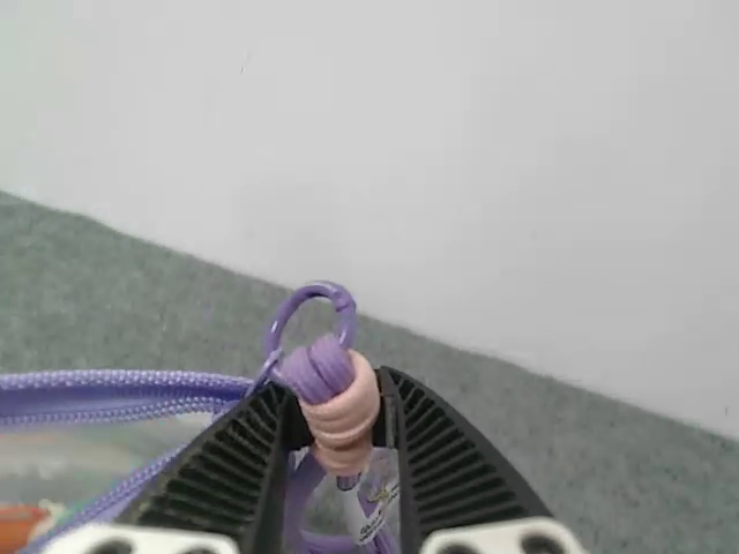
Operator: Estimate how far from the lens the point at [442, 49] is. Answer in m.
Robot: 0.378 metres
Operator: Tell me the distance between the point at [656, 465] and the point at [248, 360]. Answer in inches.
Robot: 13.5 inches
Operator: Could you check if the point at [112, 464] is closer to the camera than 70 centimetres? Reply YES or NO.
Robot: YES
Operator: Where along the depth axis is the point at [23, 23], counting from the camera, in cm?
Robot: 41.9 centimetres
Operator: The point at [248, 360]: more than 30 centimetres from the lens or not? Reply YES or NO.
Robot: YES
